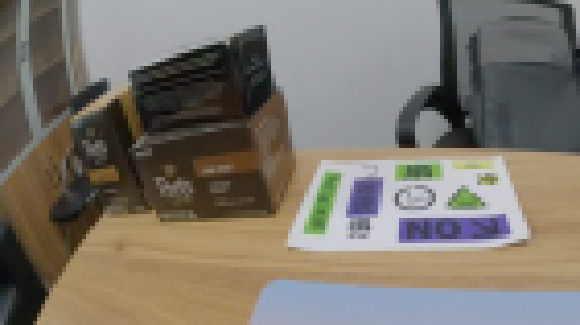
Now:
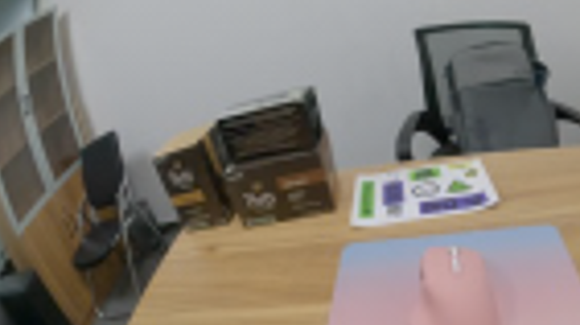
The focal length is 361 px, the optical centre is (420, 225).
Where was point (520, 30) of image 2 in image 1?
[561, 10]
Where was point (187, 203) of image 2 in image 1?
[102, 181]
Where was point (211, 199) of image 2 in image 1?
[126, 179]
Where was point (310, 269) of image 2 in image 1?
[213, 313]
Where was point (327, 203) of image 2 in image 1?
[263, 202]
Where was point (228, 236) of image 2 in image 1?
[141, 231]
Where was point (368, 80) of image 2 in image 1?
[380, 46]
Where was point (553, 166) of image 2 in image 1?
out of view
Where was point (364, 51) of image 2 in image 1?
[379, 14]
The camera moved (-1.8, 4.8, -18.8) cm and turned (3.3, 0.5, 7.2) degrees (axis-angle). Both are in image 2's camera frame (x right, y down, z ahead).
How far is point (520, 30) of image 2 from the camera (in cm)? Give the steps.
Same point in image 1: (561, 10)
Lens distortion: too large to triangulate
Depth by eye ≈ 114.3 cm
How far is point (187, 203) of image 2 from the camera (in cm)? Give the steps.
Same point in image 1: (102, 181)
Lens distortion: too large to triangulate
Depth by eye ≈ 48.7 cm
